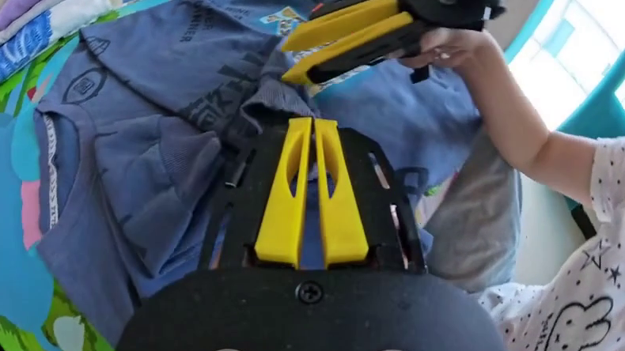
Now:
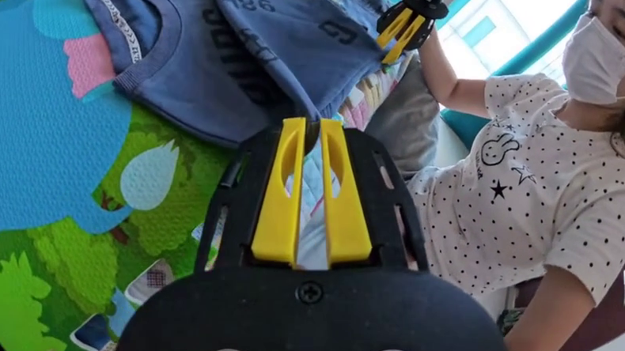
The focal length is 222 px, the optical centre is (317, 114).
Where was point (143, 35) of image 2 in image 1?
[60, 191]
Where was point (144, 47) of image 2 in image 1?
[60, 204]
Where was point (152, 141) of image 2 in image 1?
[67, 311]
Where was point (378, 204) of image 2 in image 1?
on the gripper
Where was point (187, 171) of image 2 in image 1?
[92, 346]
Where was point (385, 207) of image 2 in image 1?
on the gripper
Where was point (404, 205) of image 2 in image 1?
on the gripper
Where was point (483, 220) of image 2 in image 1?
out of view
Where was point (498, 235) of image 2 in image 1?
out of view
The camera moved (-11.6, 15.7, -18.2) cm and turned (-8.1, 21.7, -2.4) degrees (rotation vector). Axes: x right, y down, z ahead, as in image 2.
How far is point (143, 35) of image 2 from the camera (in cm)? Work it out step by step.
Same point in image 1: (60, 191)
Lens distortion: too large to triangulate
Estimated depth ~ 21.2 cm
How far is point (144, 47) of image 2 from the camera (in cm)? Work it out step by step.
Same point in image 1: (60, 204)
Lens distortion: too large to triangulate
Estimated depth ~ 20.6 cm
